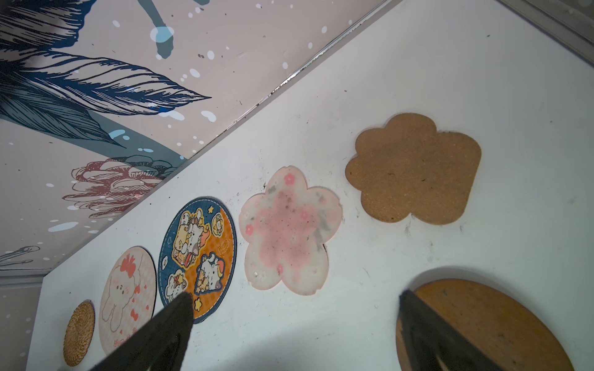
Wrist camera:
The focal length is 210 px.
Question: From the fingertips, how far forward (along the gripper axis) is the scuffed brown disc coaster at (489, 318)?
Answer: ~4.2 cm

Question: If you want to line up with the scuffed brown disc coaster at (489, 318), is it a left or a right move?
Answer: right

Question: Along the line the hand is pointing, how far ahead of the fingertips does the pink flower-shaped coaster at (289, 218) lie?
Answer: ~16.7 cm

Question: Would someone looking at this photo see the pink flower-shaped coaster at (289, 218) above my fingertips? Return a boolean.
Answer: true

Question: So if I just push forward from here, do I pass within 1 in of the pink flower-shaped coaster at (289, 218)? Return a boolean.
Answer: false

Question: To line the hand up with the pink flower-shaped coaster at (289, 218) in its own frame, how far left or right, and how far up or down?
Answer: left: 0.9 cm, down: 7.5 cm

